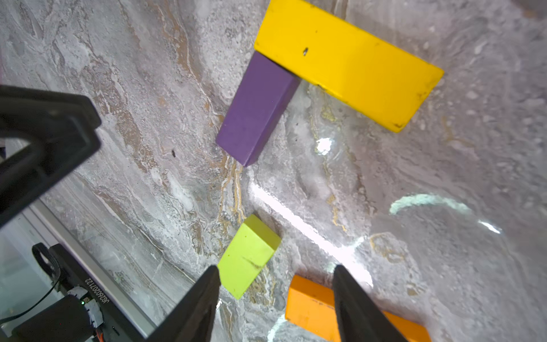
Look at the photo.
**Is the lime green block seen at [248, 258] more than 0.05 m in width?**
No

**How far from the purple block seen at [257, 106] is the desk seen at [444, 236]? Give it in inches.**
5.0

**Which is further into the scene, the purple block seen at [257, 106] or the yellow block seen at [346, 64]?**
purple block

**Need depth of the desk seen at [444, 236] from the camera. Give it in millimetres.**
108

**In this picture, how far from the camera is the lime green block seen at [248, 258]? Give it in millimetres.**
143

